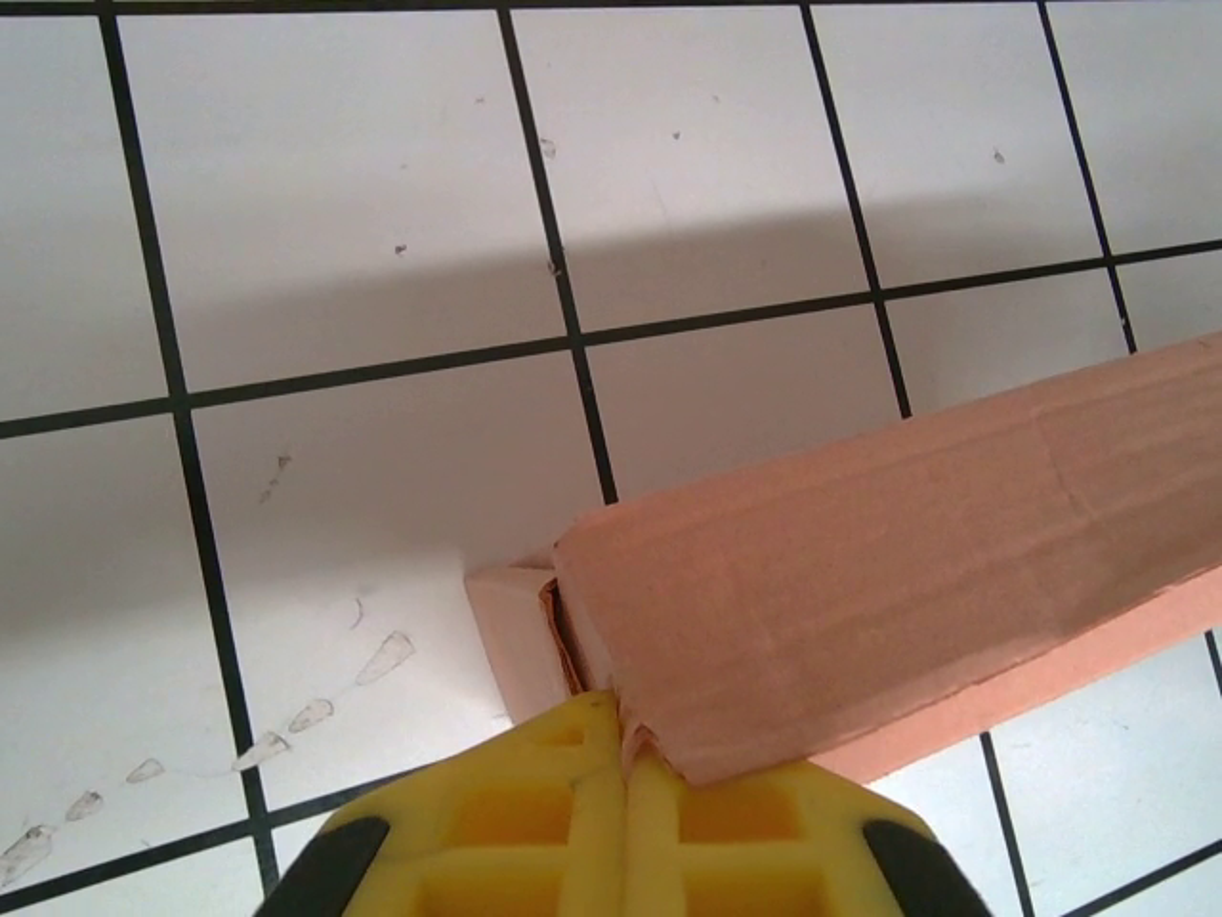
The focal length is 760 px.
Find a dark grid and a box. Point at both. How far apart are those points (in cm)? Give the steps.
Dark grid: pixel (180, 402), depth: about 17.9 cm
Box: pixel (850, 602), depth: about 9.1 cm
Difference in the image plane: about 13.5 cm
Depth difference = 17.9 - 9.1 = 8.8 cm
Straight-line distance = sqrt(difference in the image plane^2 + depth difference^2) = sqrt(13.5^2 + 8.8^2) = 16.1 cm
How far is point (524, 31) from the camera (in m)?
0.214
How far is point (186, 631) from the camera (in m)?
0.174
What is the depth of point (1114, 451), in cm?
11.0
